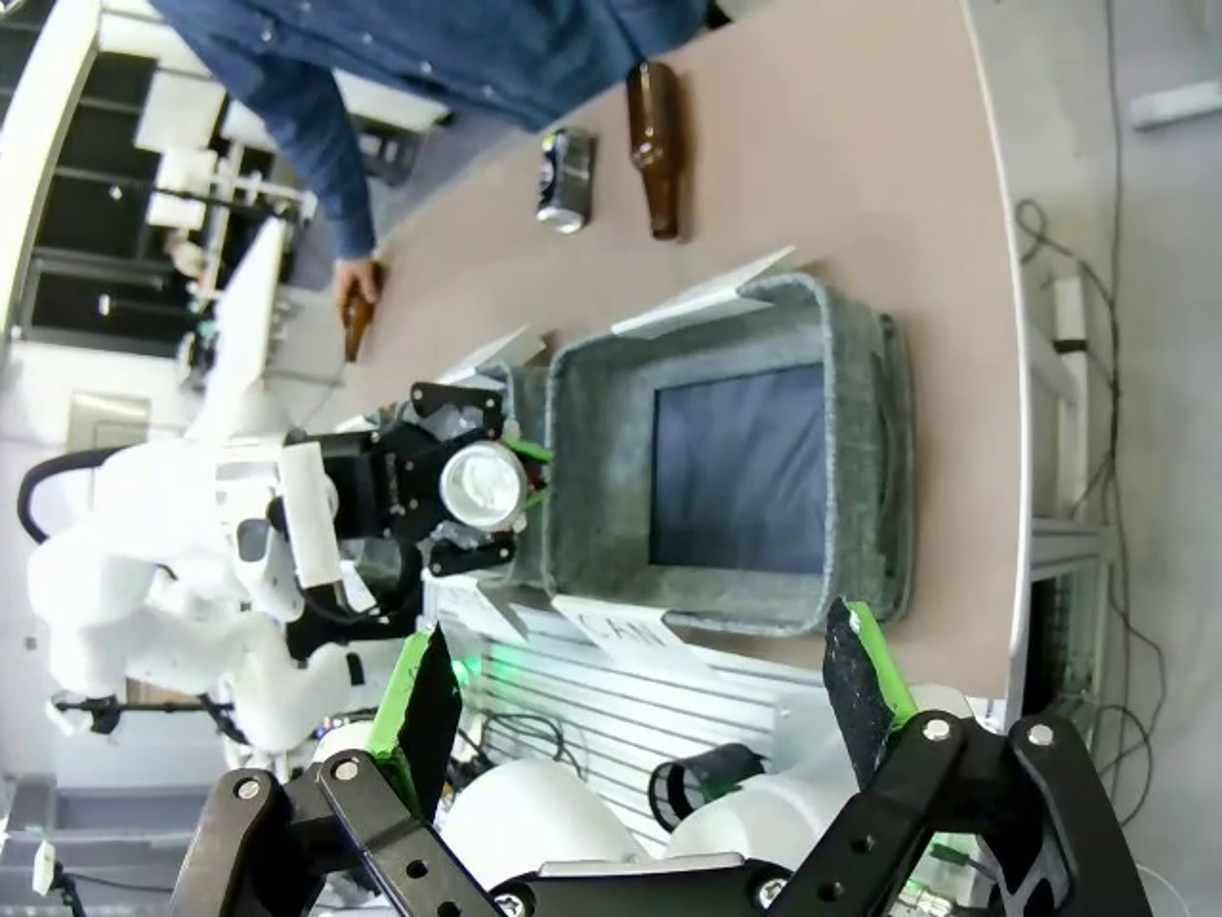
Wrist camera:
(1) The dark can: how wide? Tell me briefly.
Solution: For the dark can, the width is 2 in.
